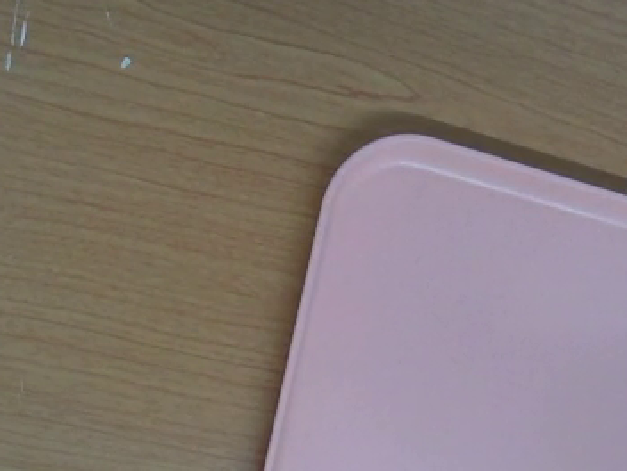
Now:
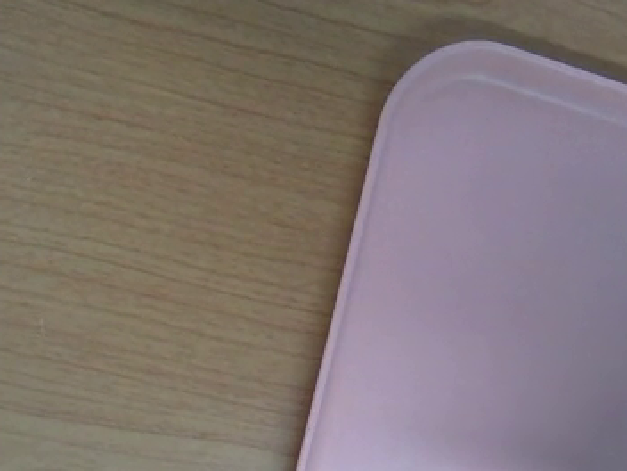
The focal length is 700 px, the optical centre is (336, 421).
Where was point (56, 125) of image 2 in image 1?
[34, 209]
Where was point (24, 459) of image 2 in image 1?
out of view
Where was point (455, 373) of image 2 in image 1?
[397, 422]
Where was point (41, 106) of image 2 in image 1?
[21, 192]
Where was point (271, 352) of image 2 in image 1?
[230, 406]
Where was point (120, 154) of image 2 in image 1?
[92, 233]
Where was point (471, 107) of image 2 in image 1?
[404, 189]
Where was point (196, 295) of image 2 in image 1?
[162, 356]
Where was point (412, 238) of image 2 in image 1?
[355, 303]
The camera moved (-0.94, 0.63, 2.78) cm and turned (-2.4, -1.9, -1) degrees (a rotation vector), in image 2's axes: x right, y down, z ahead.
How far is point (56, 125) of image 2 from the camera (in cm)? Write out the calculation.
Match in image 1: (34, 209)
Lens distortion: small
Without the rotation = (34, 209) rotated by (2.4, 1.9, 1) degrees = (61, 175)
Disparity in y = 175 − 125 = 50 px
Pixels from centre = 175 − 421 = -246 px
Depth = (focal length × move down − pixels from centre × move ahead) / disparity = (700 × 0.63 − (-246) × 2.78) / 50 = (441 − (-683.88)) / 50 = 1124.88 / 50 = 22.5 cm
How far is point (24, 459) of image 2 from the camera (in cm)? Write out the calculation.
Match in image 1: out of view, so can't triangulate
Depth by eye ≈ 24.6 cm
